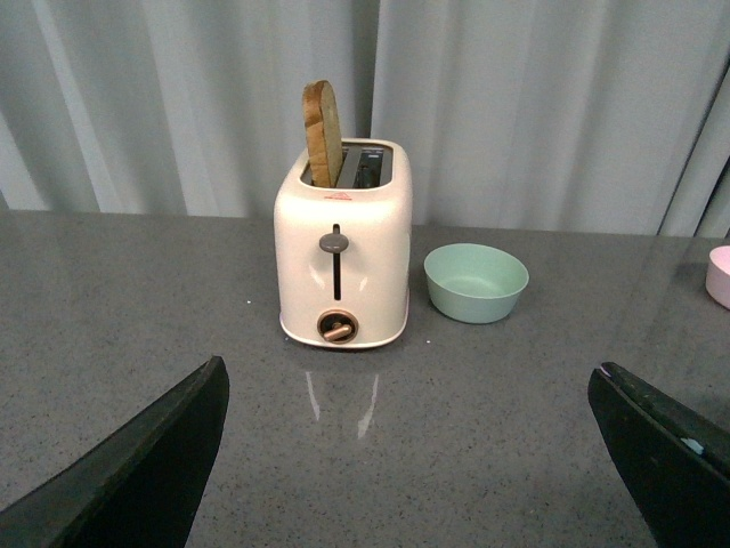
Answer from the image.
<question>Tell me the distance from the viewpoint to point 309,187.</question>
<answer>~415mm</answer>
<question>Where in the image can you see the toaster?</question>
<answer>342,260</answer>
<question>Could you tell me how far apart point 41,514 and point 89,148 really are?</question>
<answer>~759mm</answer>
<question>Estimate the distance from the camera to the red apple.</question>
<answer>not in frame</answer>
